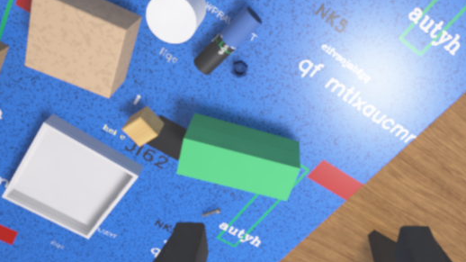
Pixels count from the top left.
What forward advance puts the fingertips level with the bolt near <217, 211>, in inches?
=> Roughly 9.8 inches.
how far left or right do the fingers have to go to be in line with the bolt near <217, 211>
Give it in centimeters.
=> 8.0 centimeters to the left to line up with the bolt near <217, 211>.
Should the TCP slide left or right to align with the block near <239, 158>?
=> That's left.
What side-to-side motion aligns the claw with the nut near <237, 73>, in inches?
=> About 1.9 inches to the left, I think.
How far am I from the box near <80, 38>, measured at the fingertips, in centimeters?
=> The gap is 26.5 centimeters.
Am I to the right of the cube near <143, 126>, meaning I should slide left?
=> yes
